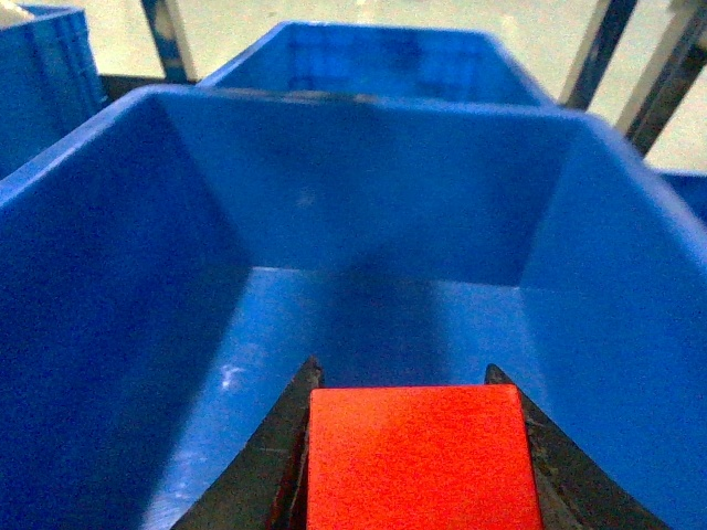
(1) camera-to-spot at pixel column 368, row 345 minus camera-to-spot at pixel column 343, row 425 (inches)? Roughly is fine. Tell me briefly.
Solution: 12 in farther.
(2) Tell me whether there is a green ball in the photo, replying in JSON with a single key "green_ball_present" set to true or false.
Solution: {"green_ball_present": false}
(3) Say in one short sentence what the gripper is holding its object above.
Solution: The gripper is holding its object above the inside of a blue bin.
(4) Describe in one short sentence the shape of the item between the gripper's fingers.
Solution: It looks like a rectangular block.
